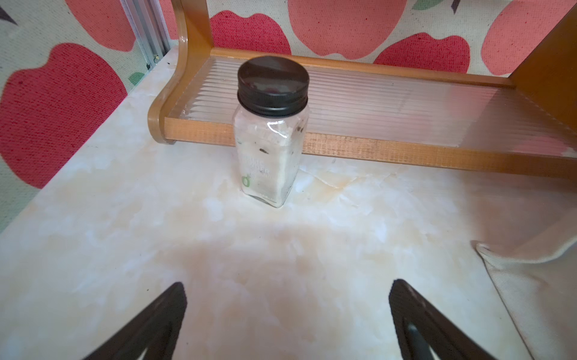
When you look at this picture and think about how far things are from the camera, which would you say is nearer, the point at [410, 323] or the point at [58, 289]? Answer in JSON.
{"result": "point at [410, 323]"}
Depth of the point at [297, 67] from the viewer? I need it in inches. Answer in JSON.
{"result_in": 4.8}
Assess if the point at [190, 347] is at a larger distance from the camera than the point at [441, 298]. Answer in JSON.
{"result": false}
I need to know: is the point at [198, 305] over 7 inches from the camera? Answer in JSON.
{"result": false}
